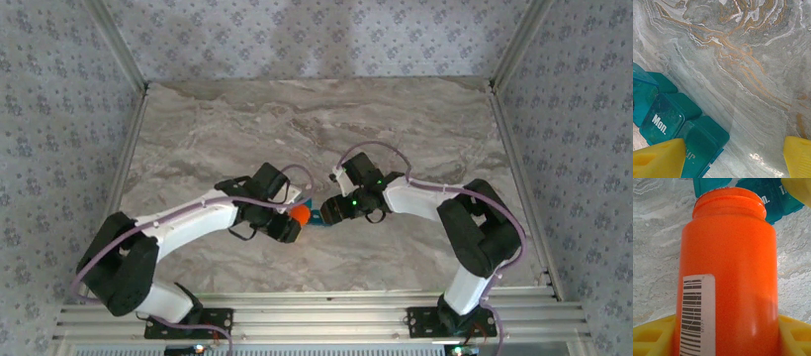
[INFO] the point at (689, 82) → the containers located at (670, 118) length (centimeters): 3
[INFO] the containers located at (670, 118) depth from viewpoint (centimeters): 10
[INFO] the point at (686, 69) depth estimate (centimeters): 12
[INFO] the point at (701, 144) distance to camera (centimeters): 9
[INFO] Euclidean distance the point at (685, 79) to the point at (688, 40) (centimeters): 3
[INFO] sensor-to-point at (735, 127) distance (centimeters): 11
